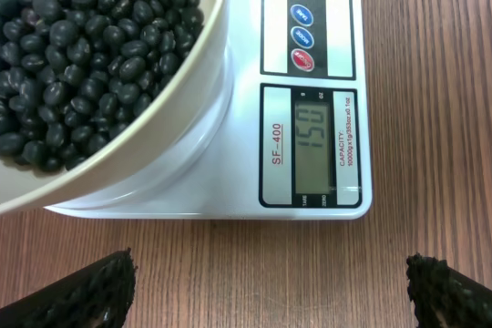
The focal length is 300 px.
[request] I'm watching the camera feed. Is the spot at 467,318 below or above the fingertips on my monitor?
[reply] In the picture, the spot at 467,318 is below the fingertips.
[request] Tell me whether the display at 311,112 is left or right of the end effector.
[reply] Looks like right.
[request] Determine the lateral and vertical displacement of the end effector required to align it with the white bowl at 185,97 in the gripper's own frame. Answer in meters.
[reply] You'd move 0.026 meters left and 0.052 meters up.
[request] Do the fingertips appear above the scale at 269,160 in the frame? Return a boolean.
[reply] False.
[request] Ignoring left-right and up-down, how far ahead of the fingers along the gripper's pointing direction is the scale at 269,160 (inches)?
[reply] 2.8 inches or so.
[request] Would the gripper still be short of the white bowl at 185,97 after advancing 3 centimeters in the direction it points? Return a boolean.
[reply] False
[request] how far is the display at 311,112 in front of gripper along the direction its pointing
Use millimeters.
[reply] I'd say 90 millimeters.
